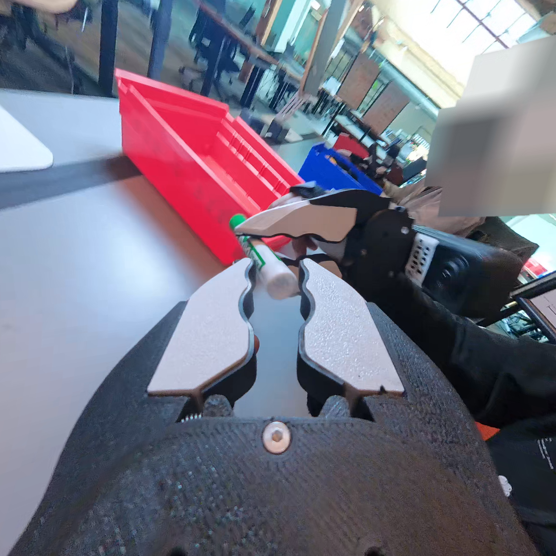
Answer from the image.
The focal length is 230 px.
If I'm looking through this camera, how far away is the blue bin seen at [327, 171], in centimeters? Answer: Approx. 69 cm
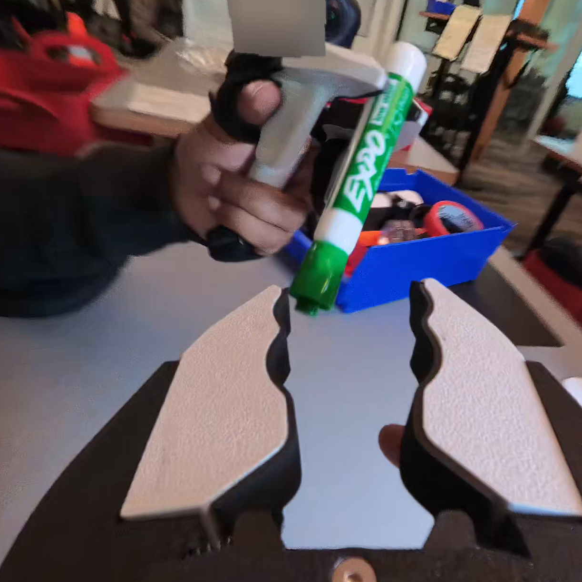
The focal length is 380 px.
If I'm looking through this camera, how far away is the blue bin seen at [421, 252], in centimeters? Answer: Approx. 44 cm
